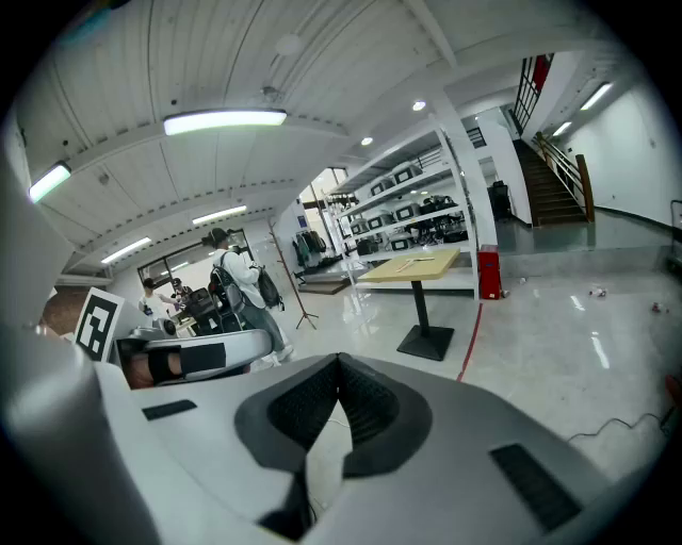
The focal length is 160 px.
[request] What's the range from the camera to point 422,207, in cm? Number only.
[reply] 172.3
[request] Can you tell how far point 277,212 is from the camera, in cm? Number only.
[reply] 478.1
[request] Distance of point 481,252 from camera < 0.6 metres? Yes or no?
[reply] no
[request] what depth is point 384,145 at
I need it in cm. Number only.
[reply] 553.7
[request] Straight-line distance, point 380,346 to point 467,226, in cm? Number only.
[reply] 139.1
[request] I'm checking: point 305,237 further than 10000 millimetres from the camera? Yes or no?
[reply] no
